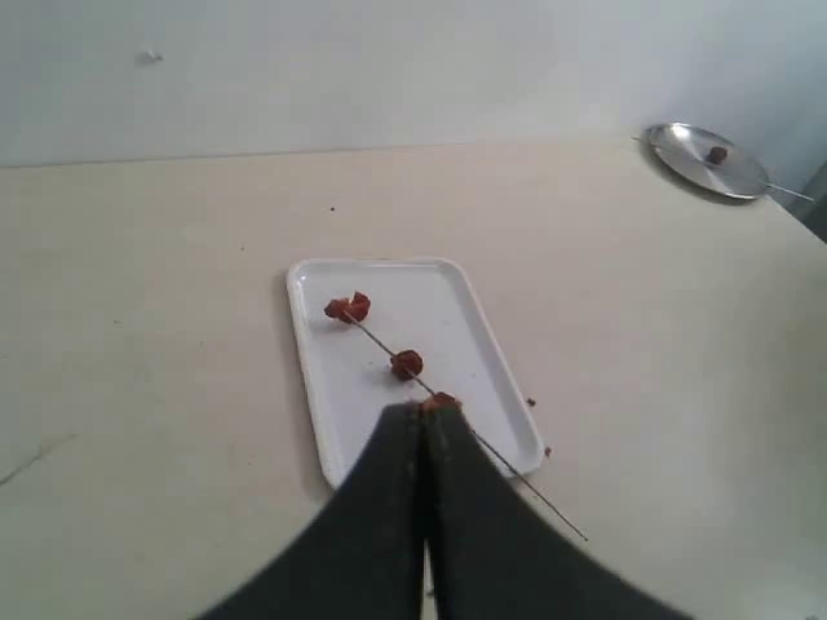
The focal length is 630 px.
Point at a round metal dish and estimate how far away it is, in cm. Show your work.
Location: (698, 160)
Edges: (652, 126), (765, 194)
Span in pixels = sqrt((765 - 652)**2 + (194 - 126)**2) = 132 px
Real span ~ 20.5 cm
Distance = focal length * real span / span in pixels = 630 * 20.5 / 132 = 97.8 cm
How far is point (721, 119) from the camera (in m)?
1.145
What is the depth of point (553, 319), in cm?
68.8
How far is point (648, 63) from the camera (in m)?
0.952
